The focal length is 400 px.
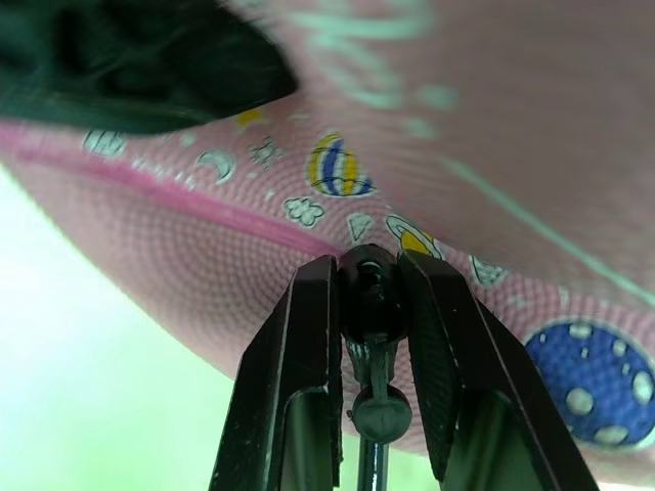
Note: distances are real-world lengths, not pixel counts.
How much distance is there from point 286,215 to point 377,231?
0.075 ft

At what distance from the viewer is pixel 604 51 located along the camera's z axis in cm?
7.5

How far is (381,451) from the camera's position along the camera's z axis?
0.093 meters

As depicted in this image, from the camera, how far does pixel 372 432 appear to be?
0.090 m

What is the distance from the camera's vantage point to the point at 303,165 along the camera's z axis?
9.5 centimetres

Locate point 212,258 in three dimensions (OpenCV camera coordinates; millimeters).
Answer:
(-28, 4, 96)

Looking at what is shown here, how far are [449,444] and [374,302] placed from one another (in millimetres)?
31

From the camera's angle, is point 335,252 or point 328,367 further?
point 335,252

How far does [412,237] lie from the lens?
0.099 m

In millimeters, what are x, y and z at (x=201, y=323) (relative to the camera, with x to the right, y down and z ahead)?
(-31, 20, 98)

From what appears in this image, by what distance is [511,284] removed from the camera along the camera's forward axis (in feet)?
0.298

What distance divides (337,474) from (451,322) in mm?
33

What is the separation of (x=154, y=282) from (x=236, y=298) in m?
0.020

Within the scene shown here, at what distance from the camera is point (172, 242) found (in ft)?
0.307

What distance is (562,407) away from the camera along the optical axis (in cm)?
8.4

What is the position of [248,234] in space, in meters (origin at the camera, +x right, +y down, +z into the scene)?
(-0.019, -0.002, 0.097)

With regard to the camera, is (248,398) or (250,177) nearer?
(248,398)

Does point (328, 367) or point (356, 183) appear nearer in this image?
point (328, 367)

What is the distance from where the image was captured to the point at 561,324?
86 mm

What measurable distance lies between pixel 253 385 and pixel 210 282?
4.1cm
